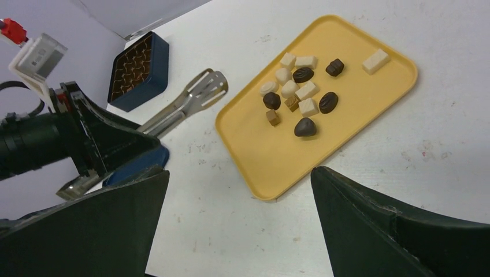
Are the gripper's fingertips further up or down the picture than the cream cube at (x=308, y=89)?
Down
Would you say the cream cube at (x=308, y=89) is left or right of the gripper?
Right
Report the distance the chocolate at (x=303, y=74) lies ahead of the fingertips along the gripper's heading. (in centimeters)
Roughly 28.2 cm
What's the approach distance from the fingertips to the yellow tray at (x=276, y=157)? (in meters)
Roughly 0.166 m
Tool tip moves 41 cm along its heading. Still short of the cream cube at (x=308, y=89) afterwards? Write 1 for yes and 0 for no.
0
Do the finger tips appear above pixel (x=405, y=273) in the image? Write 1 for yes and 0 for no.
1
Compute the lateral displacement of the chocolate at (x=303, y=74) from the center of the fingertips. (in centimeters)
Right by 10.9 cm
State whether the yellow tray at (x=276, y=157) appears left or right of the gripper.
Right
